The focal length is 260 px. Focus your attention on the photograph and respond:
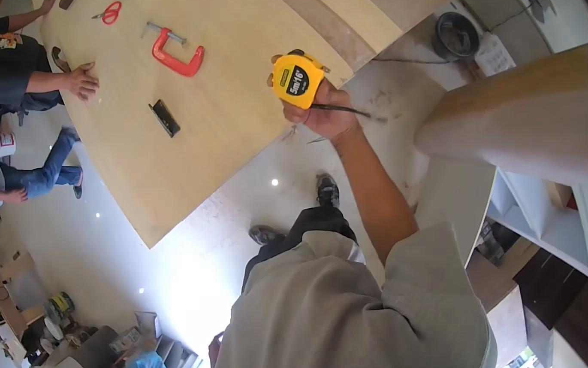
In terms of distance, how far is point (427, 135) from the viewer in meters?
1.188

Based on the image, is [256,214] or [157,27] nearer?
[157,27]

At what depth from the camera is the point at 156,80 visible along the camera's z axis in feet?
2.031

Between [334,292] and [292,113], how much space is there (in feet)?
0.868

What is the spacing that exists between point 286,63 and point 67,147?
182.4 centimetres

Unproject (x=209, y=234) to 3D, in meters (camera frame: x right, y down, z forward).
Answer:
(-0.517, 0.315, 1.544)

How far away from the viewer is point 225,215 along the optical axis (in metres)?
1.527

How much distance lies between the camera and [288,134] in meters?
1.425

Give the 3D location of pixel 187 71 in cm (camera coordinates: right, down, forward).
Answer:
(-27.6, -29.7, 60.5)

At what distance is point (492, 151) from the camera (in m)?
0.763

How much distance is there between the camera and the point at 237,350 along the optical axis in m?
0.294

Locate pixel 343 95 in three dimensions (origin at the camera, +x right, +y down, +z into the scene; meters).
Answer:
(0.075, -0.132, 0.376)

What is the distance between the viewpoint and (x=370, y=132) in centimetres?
135.7

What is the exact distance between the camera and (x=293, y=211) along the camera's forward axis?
1.438 metres

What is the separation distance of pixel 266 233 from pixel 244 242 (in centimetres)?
16.8

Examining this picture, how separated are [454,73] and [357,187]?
4.461 feet

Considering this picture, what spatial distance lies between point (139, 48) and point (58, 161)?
1.323 meters

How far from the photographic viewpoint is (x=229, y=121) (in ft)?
2.043

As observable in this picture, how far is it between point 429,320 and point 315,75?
31.4 cm
